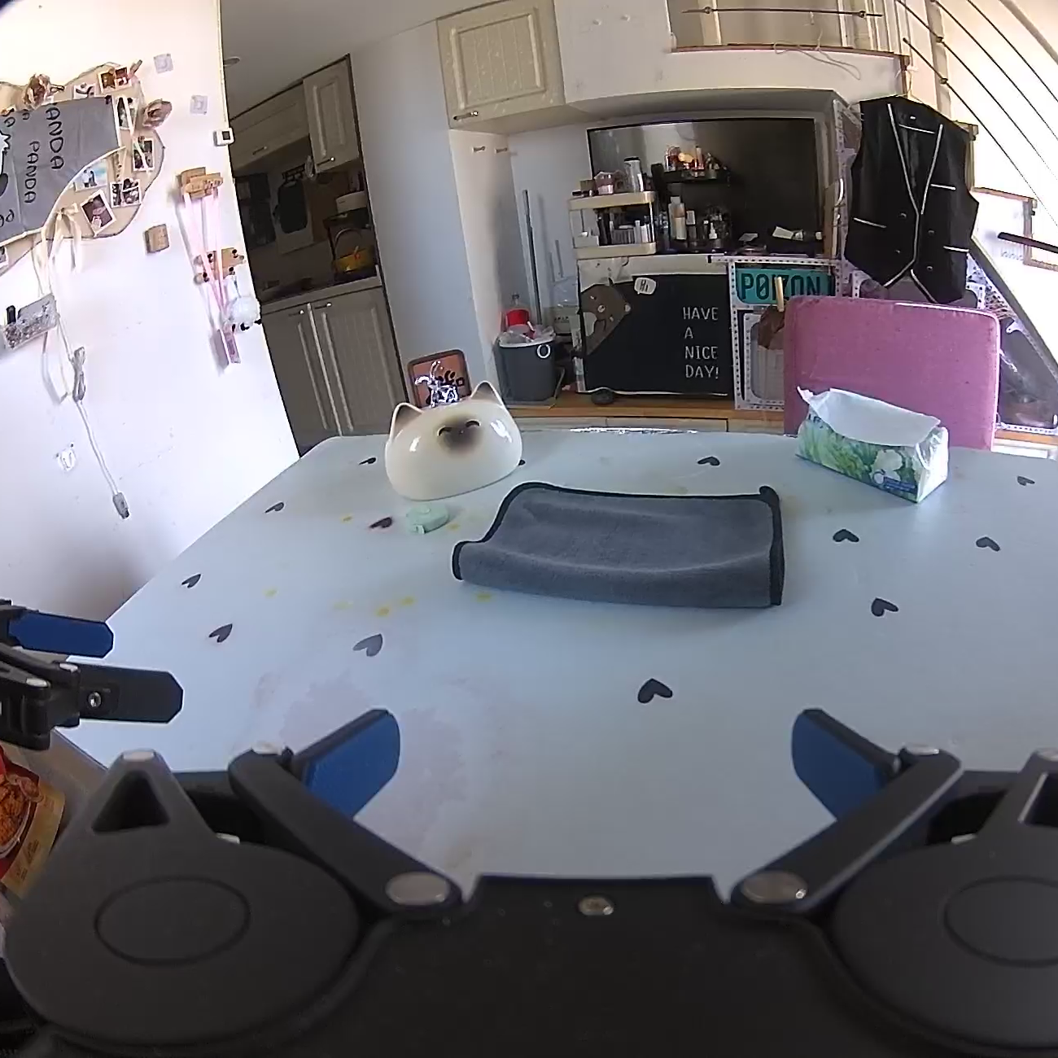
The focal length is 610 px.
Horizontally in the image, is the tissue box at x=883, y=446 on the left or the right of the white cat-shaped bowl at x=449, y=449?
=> right
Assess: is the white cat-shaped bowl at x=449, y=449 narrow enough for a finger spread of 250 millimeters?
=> yes
